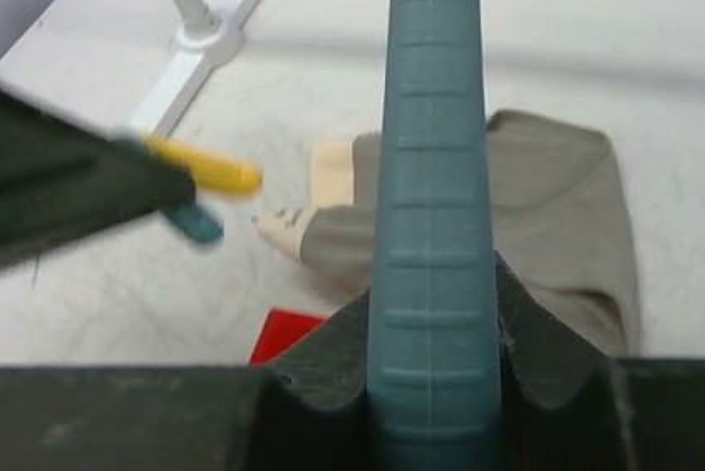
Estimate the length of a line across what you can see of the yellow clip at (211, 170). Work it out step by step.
Physical size ≈ 4.3 cm
Edges: (160, 156), (262, 185)
Size in the image = √((262 - 160)² + (185 - 156)²) = 106 px
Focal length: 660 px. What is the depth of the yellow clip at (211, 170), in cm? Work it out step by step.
Distance from the camera = focal length × physical size / size in the image = 660 × 4.3 / 106 = 26.8 cm
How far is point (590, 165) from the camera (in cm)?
50.2
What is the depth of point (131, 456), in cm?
3.0
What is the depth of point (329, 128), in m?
0.567
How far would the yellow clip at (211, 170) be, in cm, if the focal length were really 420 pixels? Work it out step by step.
Distance from the camera = focal length × physical size / size in the image = 420 × 4.3 / 106 = 17.0 cm
